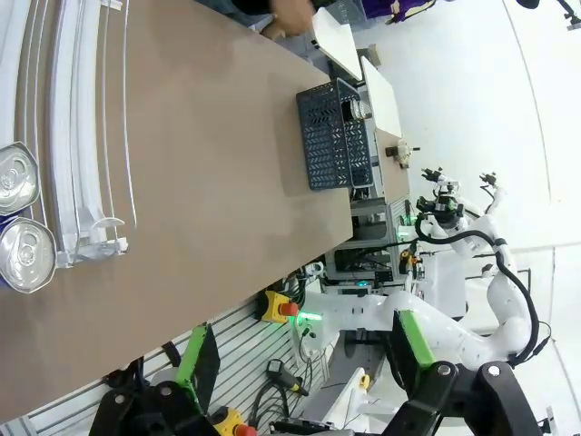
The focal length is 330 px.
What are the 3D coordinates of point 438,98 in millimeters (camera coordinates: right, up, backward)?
(1683, 1607, -3421)

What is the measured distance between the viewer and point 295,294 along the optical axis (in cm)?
102.6

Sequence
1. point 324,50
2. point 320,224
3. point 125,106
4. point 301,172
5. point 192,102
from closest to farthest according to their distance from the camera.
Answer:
point 125,106 → point 192,102 → point 301,172 → point 320,224 → point 324,50

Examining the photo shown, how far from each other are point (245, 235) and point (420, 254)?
8.689 ft

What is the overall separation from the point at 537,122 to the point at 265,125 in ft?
12.327

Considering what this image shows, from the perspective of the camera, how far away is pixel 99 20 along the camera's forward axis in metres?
0.336

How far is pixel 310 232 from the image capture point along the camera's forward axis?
88.6 cm

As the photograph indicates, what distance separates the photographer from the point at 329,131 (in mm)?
829

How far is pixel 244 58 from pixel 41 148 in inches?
19.81

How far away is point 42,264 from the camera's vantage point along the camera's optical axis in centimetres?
18.4

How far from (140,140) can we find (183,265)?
0.200 metres

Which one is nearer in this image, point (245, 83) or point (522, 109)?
point (245, 83)

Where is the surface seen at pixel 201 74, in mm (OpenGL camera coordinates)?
(-175, 292, -534)

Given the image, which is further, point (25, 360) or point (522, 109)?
point (522, 109)

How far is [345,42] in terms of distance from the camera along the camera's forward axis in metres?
1.423

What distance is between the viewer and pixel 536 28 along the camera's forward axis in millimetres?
2593

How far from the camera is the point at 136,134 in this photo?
1.359 feet

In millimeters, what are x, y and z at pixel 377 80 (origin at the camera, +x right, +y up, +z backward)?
(708, 1357, -2626)

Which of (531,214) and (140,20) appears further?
(531,214)

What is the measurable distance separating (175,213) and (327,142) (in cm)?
49.4

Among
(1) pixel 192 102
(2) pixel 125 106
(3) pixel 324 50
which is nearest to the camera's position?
(2) pixel 125 106

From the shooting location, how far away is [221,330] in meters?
0.741

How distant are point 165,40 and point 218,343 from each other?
643 millimetres
